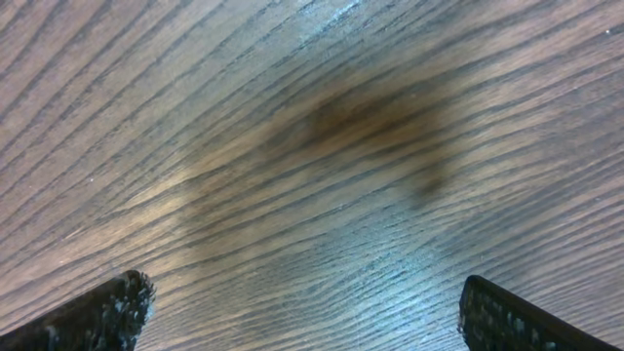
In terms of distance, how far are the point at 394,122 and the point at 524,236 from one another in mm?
69

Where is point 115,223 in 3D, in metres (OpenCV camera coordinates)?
(-0.087, 0.022, 0.142)

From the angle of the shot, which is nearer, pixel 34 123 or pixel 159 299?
pixel 34 123

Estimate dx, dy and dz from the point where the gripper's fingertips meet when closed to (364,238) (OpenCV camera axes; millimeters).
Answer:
(23, -8, 36)

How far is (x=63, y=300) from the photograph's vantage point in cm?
15.9

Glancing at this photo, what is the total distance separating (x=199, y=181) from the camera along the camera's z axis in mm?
131

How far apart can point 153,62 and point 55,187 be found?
0.248 ft

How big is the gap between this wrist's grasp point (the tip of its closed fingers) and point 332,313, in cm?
5.8

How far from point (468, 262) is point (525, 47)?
0.083 metres

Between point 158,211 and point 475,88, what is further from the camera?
point 158,211

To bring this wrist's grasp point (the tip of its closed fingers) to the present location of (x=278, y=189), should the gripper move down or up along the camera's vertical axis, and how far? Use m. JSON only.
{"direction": "up", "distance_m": 0.029}

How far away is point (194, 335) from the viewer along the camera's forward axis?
156mm

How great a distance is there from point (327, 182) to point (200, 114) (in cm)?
5.6

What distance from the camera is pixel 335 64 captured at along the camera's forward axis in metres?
0.112

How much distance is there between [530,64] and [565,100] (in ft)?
0.058

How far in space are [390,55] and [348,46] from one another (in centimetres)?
1.5

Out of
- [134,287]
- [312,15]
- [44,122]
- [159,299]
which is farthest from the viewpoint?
[159,299]

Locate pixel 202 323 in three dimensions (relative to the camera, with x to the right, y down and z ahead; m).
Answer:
(-0.052, 0.073, 0.153)

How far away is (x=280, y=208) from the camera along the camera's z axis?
0.131m

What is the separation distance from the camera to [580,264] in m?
0.124

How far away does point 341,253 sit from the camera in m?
0.134

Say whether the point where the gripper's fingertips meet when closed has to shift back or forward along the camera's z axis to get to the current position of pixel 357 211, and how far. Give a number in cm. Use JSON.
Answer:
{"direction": "forward", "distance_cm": 3.3}

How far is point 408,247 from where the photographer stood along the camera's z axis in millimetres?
130

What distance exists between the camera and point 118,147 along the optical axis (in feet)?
0.427

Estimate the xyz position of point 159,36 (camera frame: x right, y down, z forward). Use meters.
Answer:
(-0.055, -0.051, 0.115)

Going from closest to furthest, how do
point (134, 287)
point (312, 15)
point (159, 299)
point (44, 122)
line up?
point (134, 287) < point (312, 15) < point (44, 122) < point (159, 299)

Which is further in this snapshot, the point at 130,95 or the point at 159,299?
the point at 159,299
